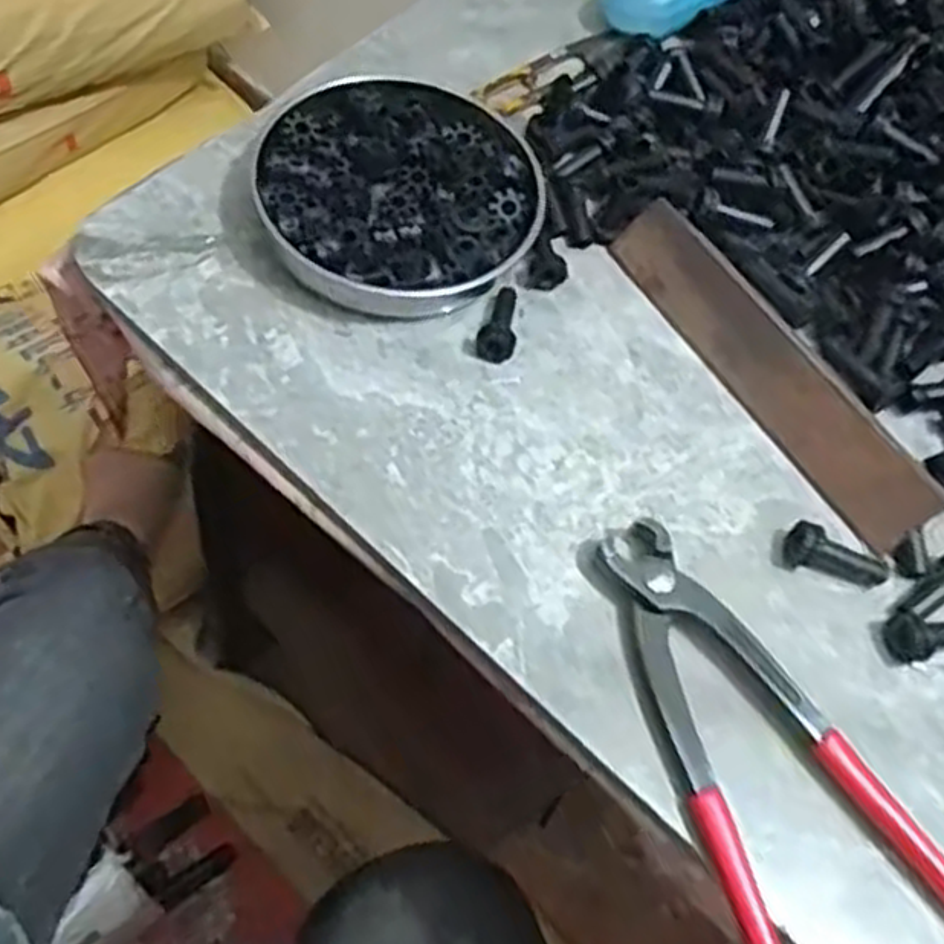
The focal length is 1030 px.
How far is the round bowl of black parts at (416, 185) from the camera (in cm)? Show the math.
Edge pixels: (252, 198), (547, 198)
Real span: about 14.4 cm
Apparent span = 547 - 252 = 295 px
Distance = focal length * real span / apparent span = 1030 * 14.4 / 295 = 50.3 cm
